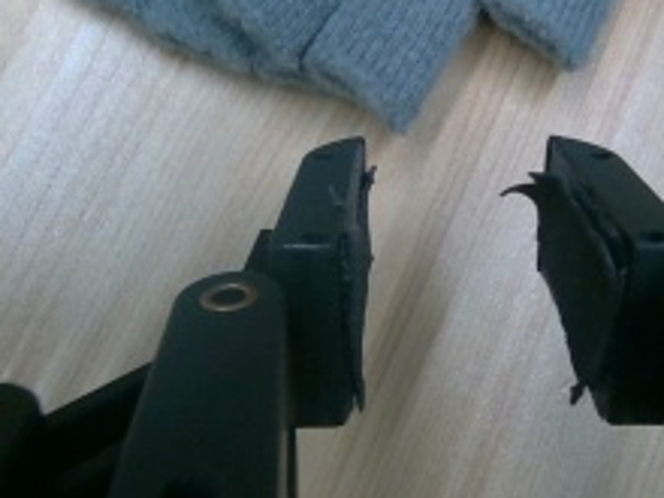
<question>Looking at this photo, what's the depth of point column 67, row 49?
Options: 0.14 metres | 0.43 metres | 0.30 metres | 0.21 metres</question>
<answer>0.14 metres</answer>
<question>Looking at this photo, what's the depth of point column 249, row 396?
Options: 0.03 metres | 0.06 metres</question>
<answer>0.06 metres</answer>
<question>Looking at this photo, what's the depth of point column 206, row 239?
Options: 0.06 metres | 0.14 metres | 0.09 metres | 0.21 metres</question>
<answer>0.14 metres</answer>
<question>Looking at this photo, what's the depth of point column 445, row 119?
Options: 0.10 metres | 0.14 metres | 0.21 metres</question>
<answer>0.14 metres</answer>
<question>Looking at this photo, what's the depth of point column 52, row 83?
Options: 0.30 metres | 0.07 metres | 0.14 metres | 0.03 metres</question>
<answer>0.14 metres</answer>
